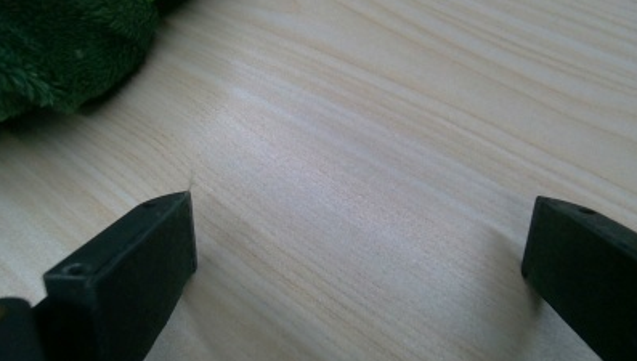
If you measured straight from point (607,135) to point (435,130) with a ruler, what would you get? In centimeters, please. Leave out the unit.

5.8

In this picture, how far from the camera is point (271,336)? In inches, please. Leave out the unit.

3.6

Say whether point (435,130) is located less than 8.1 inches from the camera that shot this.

Yes.

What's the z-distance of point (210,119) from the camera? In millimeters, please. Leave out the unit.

121

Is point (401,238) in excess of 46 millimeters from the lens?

Yes.

